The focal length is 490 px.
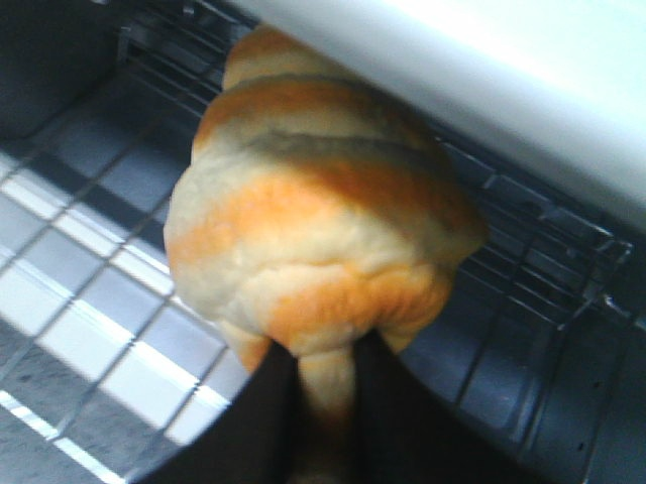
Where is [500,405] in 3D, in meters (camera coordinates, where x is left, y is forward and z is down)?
(-0.069, 0.200, 0.070)

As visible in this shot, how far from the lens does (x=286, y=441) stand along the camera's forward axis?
0.081 meters

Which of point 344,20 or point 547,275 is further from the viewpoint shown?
point 547,275

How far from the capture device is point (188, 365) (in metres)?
0.194

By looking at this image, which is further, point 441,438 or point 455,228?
point 455,228

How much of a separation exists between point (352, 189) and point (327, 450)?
4.9cm

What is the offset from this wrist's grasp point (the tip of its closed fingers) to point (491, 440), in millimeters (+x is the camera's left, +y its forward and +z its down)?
(-63, 76, 49)

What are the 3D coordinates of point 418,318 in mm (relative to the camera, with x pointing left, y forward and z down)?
(-20, 107, 19)

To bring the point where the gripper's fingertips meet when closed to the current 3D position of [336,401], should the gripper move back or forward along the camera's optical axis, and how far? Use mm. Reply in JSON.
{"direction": "back", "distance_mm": 24}

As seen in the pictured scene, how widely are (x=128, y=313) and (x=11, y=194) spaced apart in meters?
0.069

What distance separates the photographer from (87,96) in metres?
0.234

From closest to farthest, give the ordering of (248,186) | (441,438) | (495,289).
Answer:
(441,438) → (248,186) → (495,289)

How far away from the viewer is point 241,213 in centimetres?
9.8

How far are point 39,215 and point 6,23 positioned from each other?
0.245 ft

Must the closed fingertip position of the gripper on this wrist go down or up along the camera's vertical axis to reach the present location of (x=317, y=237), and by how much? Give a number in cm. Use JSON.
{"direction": "up", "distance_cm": 3.1}

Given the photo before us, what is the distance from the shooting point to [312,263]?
0.094m

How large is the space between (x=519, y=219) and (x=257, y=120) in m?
0.175

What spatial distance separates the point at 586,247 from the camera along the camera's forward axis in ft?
0.753

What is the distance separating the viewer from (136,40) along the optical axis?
247 millimetres

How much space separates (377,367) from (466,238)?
0.038m

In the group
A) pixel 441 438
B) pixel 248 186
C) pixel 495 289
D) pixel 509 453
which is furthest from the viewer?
pixel 495 289

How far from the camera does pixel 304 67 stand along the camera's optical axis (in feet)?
0.378

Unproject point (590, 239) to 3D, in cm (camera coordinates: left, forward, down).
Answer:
(-12.2, 23.0, 0.4)

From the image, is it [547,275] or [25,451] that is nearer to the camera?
[25,451]

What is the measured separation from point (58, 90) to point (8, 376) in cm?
12.5

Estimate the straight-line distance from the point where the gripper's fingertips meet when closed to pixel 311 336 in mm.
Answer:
27

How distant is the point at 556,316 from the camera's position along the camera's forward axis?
0.222 meters
